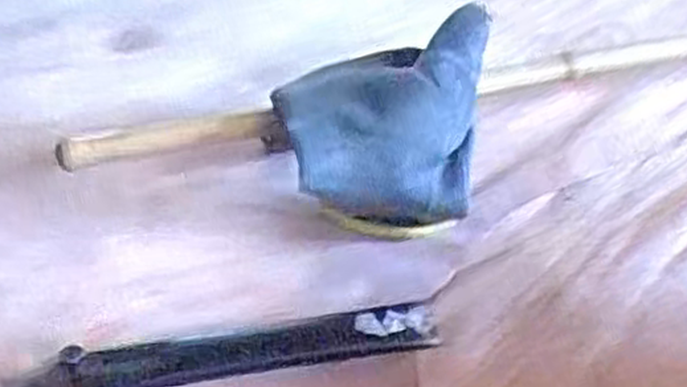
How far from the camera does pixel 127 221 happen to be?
42.8 cm

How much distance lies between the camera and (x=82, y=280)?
391 millimetres

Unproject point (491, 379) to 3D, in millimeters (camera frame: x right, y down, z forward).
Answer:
(54, 68, 326)

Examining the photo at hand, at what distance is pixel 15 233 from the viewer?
1.359 ft

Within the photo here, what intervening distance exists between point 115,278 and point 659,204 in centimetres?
24.5

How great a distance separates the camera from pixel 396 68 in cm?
40.7

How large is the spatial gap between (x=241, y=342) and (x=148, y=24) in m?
0.328

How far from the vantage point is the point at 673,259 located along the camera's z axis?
360mm

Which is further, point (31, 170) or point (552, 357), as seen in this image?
point (31, 170)

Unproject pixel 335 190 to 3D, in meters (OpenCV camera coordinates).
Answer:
(-0.003, -0.001, 0.385)

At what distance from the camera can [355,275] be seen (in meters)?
0.390

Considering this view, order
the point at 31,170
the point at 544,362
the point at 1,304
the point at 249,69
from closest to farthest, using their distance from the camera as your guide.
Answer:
the point at 544,362 → the point at 1,304 → the point at 31,170 → the point at 249,69

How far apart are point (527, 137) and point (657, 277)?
0.480 feet

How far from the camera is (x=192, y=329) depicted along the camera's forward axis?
1.210ft

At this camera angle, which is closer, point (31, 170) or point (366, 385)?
point (366, 385)

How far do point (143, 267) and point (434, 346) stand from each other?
139 mm

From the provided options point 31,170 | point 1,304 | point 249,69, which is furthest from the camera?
point 249,69

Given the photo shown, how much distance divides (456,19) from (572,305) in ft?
0.480

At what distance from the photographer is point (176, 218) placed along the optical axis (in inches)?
16.91

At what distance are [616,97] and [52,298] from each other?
31.7cm

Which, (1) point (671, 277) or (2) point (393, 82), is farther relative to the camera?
(2) point (393, 82)

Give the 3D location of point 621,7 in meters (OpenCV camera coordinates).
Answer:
(0.200, -0.134, 0.636)

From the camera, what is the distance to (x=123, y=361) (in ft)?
1.141
